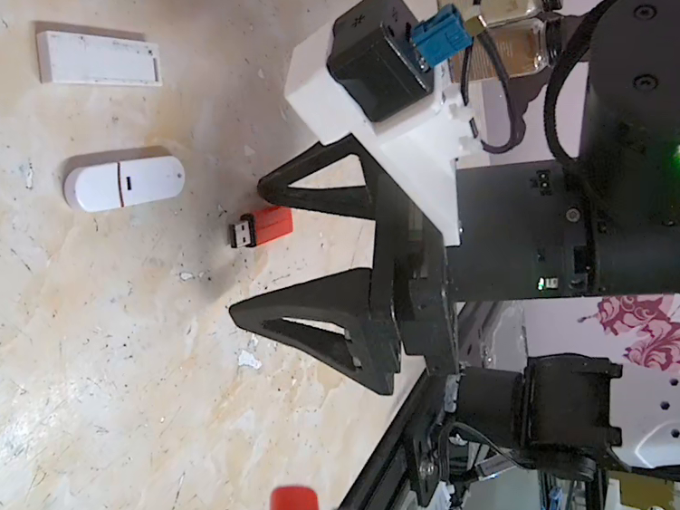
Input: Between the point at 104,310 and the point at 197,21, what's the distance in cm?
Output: 13.9 cm
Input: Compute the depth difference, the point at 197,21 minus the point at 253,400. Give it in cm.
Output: -4.7 cm
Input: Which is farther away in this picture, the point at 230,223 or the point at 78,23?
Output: the point at 230,223
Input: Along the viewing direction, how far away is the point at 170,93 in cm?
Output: 27.2 cm
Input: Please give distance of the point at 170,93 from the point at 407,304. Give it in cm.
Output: 13.9 cm
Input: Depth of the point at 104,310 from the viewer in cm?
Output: 24.1 cm
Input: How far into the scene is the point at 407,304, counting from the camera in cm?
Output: 25.3 cm
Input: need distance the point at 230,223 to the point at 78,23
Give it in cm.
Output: 12.0 cm
